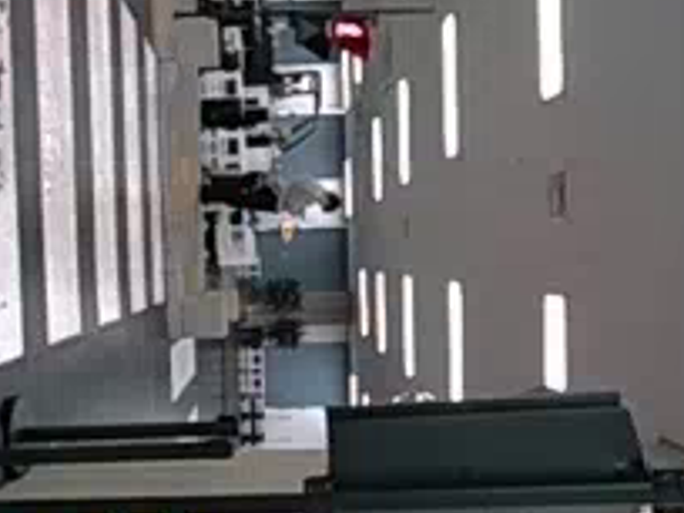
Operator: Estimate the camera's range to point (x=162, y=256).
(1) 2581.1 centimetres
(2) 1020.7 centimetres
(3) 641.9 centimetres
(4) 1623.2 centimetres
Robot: 3
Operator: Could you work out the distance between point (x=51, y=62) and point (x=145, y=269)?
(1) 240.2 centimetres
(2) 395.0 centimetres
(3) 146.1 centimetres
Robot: 1
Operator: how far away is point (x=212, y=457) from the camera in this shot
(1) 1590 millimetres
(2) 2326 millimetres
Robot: 2
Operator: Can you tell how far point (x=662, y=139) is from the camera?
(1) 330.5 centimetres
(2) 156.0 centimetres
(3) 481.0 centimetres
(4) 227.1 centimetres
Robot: 1
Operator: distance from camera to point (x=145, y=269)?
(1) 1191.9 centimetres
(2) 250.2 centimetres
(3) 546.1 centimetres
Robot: 3
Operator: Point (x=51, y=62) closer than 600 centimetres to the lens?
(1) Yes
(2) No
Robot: 1
